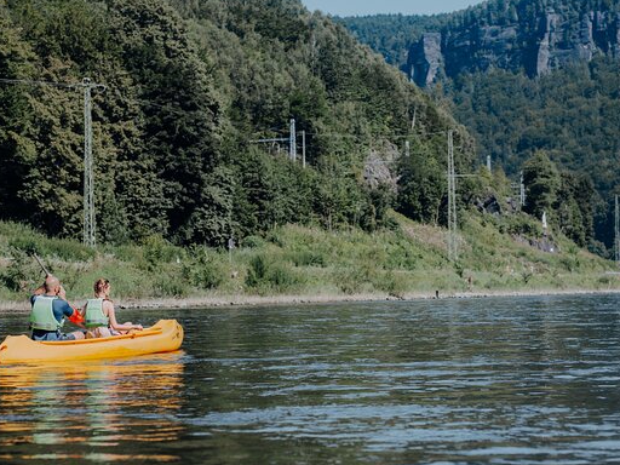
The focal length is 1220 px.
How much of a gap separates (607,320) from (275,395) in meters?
33.3

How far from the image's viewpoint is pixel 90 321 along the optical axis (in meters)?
31.9

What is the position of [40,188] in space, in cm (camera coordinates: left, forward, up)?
(1701, 7740, 279)

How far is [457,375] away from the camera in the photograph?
26.3 m

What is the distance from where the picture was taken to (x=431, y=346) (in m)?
36.0

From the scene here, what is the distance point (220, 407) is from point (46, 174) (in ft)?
195

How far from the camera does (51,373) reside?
2877cm

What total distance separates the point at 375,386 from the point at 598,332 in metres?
20.9

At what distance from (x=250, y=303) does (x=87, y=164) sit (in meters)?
15.0

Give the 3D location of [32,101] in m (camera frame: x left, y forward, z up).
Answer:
(17.79, 78.43, 8.41)

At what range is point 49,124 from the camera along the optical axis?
256ft

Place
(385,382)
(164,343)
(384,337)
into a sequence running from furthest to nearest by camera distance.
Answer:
(384,337) → (164,343) → (385,382)

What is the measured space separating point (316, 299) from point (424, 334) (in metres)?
37.9

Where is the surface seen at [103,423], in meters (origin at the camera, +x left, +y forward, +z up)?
(3.25, 19.30, -3.00)

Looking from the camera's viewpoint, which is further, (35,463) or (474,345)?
(474,345)

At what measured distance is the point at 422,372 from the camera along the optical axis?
2747 cm

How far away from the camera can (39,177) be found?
255ft

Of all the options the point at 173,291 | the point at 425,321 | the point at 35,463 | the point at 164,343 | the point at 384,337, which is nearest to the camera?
the point at 35,463

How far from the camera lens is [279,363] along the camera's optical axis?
2990 centimetres

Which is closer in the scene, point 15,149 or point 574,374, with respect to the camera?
point 574,374

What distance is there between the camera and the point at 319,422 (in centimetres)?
1901

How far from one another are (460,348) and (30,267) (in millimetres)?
35676

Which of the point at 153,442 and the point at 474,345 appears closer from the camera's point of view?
the point at 153,442
